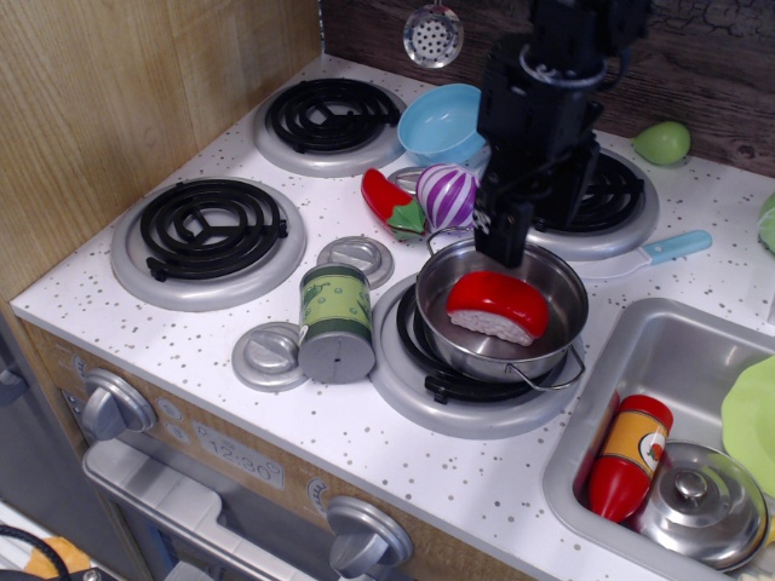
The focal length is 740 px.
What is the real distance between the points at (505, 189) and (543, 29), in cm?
7.7
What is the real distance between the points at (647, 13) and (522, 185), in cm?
9.8
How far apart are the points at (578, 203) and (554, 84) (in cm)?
10.9
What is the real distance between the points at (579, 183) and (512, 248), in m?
0.06
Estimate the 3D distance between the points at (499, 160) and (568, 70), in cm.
5.4
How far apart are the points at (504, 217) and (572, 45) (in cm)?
8.8
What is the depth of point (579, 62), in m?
0.33
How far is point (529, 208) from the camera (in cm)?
37.2
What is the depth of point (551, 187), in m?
0.43
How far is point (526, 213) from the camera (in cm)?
37.2
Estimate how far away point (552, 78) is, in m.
0.34
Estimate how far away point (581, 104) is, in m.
0.36
